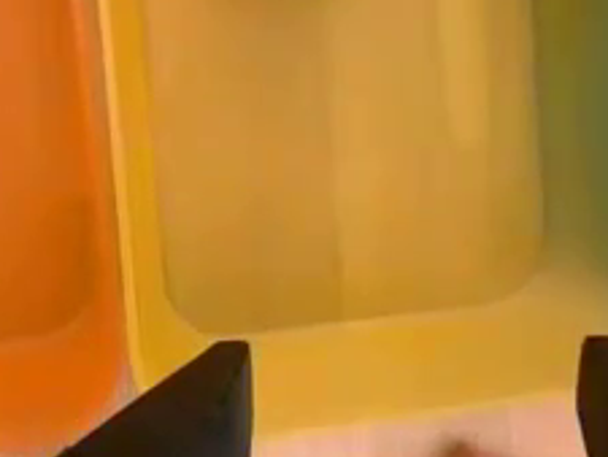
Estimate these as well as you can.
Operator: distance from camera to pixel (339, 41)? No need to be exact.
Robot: About 9 inches
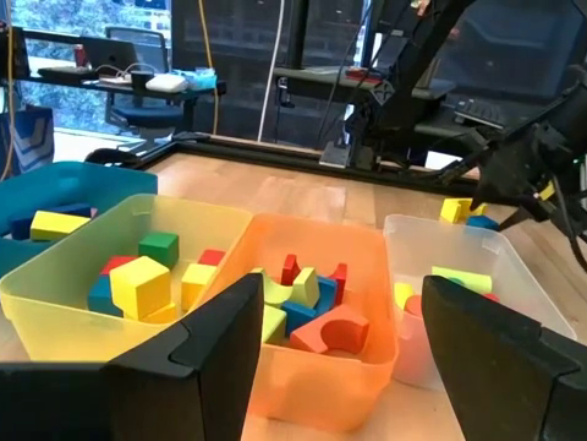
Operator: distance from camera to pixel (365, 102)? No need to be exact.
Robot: About 27 inches
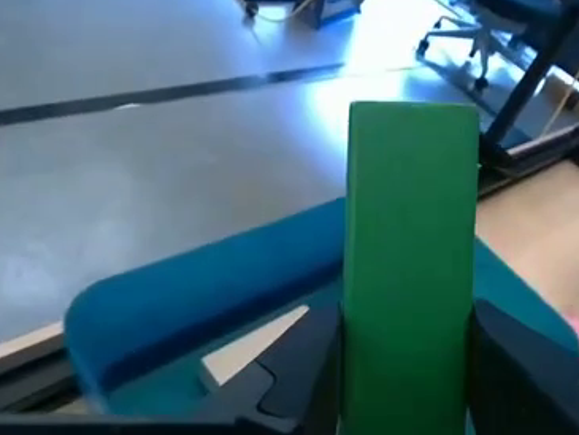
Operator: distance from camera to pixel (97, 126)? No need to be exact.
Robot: About 65 inches
